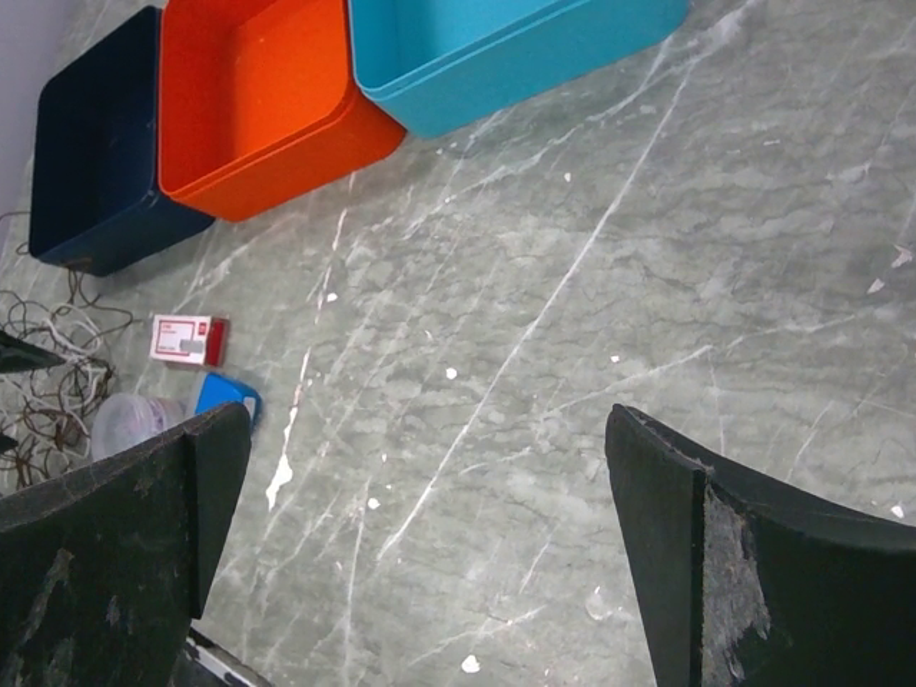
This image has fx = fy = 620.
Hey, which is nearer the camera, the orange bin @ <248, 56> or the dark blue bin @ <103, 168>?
the orange bin

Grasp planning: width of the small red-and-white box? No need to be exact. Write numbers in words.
four centimetres

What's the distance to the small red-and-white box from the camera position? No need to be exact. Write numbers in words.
forty-eight centimetres

